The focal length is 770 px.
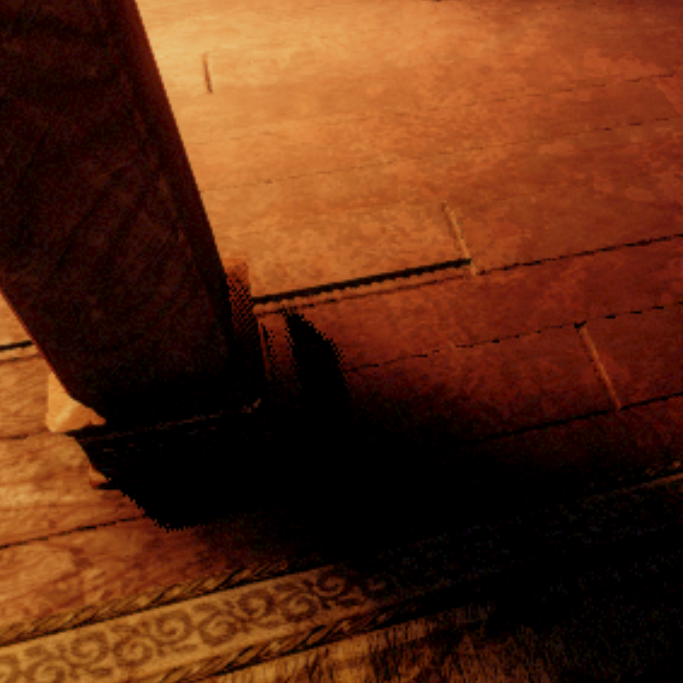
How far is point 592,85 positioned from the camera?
244 centimetres

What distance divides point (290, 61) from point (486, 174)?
2.84ft

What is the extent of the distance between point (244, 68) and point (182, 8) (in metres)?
0.49

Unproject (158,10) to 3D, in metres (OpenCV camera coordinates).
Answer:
(-0.60, -1.13, 2.99)

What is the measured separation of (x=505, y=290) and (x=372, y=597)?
2.80 ft

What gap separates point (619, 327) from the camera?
1.74 metres

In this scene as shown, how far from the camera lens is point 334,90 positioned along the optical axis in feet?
8.35

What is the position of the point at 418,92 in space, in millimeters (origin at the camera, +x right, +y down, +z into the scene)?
(261, -765, 2495)

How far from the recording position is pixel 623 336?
5.64 ft

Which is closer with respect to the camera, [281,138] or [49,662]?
[49,662]

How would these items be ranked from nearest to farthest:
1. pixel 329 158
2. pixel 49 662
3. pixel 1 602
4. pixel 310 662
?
pixel 310 662, pixel 49 662, pixel 1 602, pixel 329 158

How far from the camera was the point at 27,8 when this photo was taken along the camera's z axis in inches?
40.0

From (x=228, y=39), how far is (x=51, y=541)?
1877 mm

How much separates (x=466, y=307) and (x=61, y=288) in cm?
90

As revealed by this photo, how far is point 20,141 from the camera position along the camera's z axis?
1.13m

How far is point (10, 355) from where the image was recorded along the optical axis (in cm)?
191

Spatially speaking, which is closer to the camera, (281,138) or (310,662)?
(310,662)

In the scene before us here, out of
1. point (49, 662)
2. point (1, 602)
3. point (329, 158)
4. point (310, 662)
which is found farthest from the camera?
point (329, 158)

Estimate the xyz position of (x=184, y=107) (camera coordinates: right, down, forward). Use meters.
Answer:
(-0.44, -0.69, 2.55)

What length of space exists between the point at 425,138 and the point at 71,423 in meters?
1.34

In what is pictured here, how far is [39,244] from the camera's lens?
4.09 feet

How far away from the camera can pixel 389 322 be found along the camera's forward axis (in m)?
1.84
